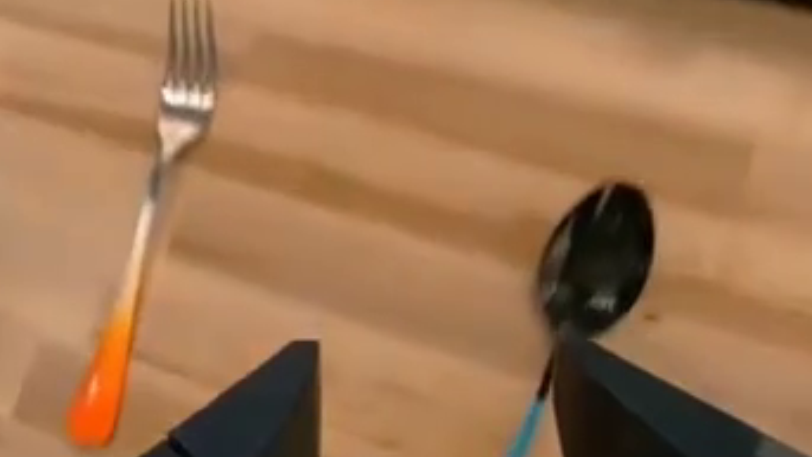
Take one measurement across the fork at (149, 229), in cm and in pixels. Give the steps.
Real size ≈ 21.2 cm
Opposite edges: (97, 445), (205, 1)
Size in the image = √((205 - 97)² + (445 - 1)²) = 457 px
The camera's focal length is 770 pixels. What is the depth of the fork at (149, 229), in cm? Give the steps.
Depth = focal length × real size / size in the image = 770 × 21.2 / 457 = 35.7 cm
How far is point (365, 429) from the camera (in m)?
0.33
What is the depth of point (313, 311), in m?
0.34
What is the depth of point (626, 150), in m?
0.33
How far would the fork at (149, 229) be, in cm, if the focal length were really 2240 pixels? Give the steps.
Depth = focal length × real size / size in the image = 2240 × 21.2 / 457 = 103.9 cm
